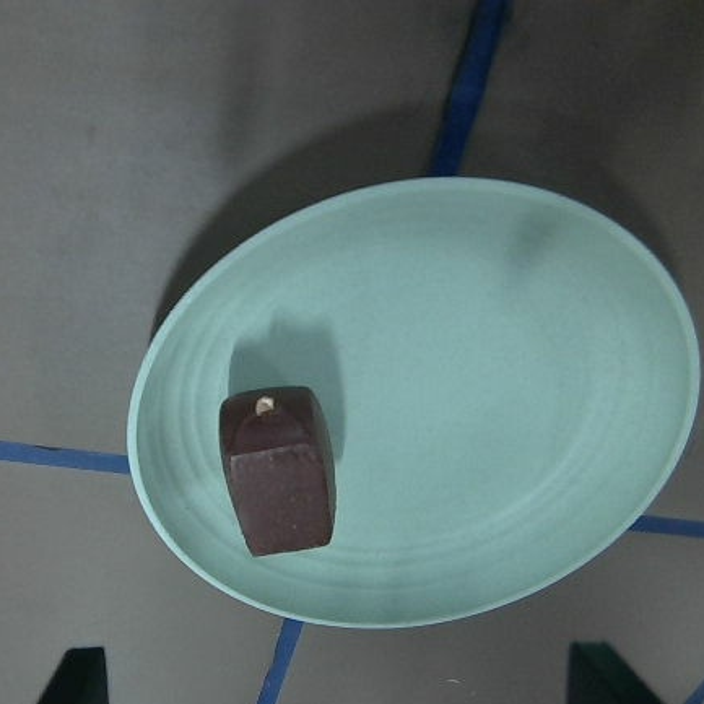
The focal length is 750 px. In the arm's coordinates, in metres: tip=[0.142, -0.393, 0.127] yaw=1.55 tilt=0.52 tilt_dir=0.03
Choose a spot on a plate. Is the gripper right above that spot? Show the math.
Plate: pixel (491, 342)
Where the gripper would land: (297, 347)
Gap right in the picture ≈ 0.069 m
Gap up in the picture ≈ -0.001 m
Picture right, in the arm's axes = (cos(yaw), sin(yaw)) = (cos(1.55), sin(1.55)) = (0.021, 1.000)
Picture up, in the arm's axes = (-sin(yaw), cos(yaw)) = (-1.000, 0.021)
Move = gap right × picture right + gap up × picture up = 0.069 × (0.021, 1.000) + (-0.001) × (-1.000, 0.021) = (0.002, 0.069) m
New position = tip + move = (0.142, -0.393) + (0.002, 0.069) = (0.144, -0.324) m
Distance to move = √(0.002² + 0.069²) = 0.069 m
Lined up (within 0.02 m)? 0.069 ≥ 0.02, so no
